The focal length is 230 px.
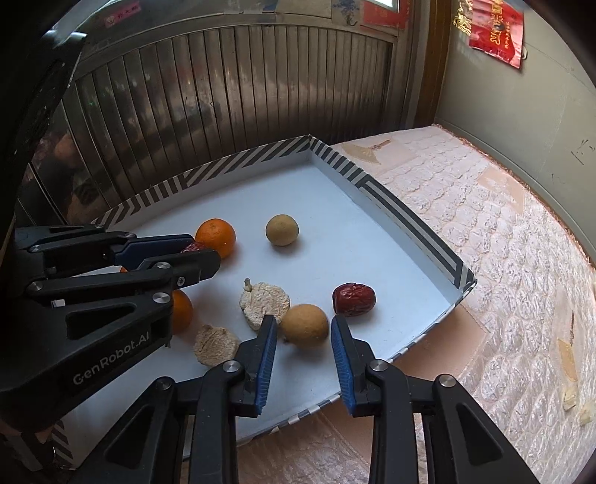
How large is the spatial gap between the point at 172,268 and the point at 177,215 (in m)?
0.14

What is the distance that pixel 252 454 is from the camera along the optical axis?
0.319 feet

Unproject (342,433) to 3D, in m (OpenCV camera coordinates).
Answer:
(0.025, 0.098, 0.105)

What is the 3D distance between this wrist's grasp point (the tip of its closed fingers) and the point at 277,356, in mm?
25

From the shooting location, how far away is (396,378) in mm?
67

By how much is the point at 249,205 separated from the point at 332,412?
18.8 centimetres

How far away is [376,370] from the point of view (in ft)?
0.24

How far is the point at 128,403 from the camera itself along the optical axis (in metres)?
0.10

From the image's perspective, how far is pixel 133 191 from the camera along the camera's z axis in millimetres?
261

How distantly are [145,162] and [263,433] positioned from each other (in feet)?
1.12

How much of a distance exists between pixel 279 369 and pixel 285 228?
3.89 inches

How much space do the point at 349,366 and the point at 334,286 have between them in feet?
0.28

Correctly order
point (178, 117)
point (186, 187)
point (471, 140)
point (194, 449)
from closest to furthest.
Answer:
point (194, 449)
point (186, 187)
point (178, 117)
point (471, 140)

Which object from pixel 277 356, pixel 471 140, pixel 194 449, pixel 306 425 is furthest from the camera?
pixel 471 140

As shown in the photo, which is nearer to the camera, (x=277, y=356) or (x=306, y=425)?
(x=306, y=425)

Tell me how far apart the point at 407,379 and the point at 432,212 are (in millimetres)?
205

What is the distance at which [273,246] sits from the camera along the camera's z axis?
0.18 metres

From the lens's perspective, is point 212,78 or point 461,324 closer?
point 461,324

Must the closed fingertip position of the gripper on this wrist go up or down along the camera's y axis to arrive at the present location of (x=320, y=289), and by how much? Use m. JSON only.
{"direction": "up", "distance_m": 0.019}

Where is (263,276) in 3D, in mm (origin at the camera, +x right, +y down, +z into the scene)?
(-26, 9, 167)

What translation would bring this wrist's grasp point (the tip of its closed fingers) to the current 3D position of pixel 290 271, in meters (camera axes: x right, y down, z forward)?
(-0.008, -0.031, 0.040)

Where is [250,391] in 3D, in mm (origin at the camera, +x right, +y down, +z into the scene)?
(-17, 44, 69)

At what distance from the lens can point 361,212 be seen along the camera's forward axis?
20.7cm

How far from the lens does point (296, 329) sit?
0.12 meters

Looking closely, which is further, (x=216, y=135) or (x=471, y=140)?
(x=471, y=140)

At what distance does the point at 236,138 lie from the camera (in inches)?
12.71

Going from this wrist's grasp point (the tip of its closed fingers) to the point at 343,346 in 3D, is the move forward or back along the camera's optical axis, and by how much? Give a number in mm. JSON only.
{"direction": "back", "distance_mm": 37}
